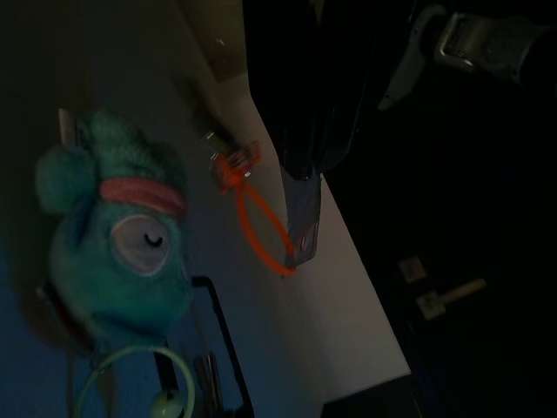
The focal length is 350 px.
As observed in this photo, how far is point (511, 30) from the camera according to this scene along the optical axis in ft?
1.138

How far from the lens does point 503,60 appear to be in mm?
351

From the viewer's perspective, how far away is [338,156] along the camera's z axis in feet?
0.280

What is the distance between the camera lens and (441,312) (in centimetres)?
78.7

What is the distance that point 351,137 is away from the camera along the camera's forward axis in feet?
0.261

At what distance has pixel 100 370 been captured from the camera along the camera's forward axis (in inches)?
4.80
